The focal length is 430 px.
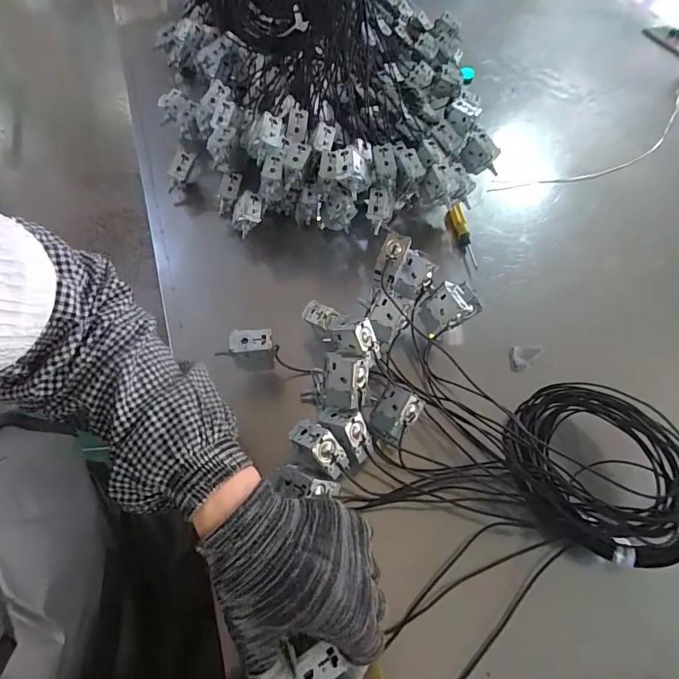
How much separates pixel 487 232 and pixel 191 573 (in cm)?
53.3

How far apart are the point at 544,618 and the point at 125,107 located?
8.810 ft

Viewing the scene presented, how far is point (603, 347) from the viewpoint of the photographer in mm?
791

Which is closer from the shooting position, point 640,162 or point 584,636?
point 584,636

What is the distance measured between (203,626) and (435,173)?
20.67 inches

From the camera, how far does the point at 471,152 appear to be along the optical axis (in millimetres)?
556

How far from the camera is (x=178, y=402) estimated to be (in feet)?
0.946

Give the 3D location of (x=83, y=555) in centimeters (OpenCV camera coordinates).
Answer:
(-13.4, 11.3, 22.3)

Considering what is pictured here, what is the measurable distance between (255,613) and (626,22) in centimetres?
130.8

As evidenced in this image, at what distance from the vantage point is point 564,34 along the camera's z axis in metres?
0.925

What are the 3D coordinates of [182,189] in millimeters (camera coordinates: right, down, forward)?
(-223, -212, 605)

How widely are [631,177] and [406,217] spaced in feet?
1.254

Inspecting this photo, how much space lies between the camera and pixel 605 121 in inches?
30.21

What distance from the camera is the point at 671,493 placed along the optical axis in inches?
13.77

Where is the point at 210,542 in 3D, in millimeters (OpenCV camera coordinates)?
(-80, 126, 265)

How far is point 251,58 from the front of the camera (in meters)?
0.647

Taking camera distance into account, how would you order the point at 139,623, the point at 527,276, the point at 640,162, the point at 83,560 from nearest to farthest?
1. the point at 83,560
2. the point at 139,623
3. the point at 527,276
4. the point at 640,162

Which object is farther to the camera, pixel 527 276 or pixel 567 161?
pixel 567 161

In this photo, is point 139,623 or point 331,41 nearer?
point 139,623

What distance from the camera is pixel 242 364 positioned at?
0.411 m

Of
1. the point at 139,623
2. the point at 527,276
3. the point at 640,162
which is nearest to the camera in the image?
the point at 139,623

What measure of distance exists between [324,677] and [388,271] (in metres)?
0.320

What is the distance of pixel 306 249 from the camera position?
1.987ft
